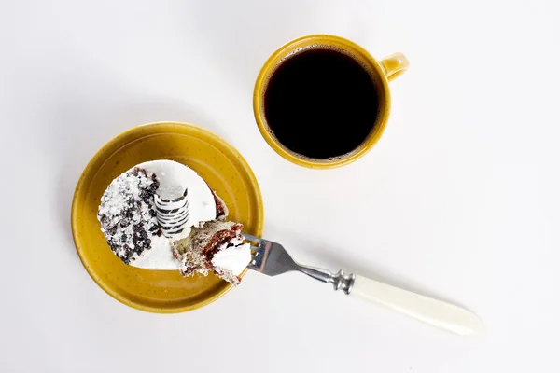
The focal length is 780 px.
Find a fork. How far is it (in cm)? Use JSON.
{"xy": [368, 289], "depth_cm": 53.6}
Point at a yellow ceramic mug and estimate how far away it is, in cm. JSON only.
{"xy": [361, 57], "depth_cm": 48.9}
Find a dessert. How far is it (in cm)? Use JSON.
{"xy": [172, 223], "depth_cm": 48.7}
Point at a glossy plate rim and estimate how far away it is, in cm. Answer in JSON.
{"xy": [76, 214], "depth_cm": 52.2}
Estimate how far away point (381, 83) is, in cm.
48.5
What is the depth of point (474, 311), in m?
0.563
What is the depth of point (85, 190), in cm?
52.5
